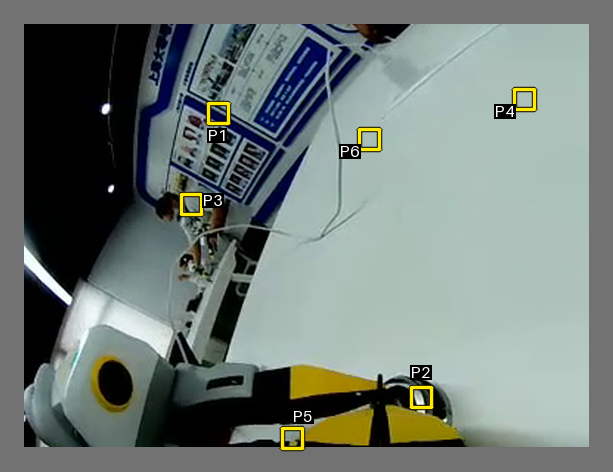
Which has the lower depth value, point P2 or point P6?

Point P2.

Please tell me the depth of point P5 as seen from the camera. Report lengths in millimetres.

231mm.

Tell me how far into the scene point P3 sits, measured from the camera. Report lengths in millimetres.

2298mm.

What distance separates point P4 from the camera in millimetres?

170mm.

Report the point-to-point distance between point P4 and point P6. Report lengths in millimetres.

283mm.

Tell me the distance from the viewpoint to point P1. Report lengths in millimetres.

2750mm.

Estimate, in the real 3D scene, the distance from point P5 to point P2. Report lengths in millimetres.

169mm.

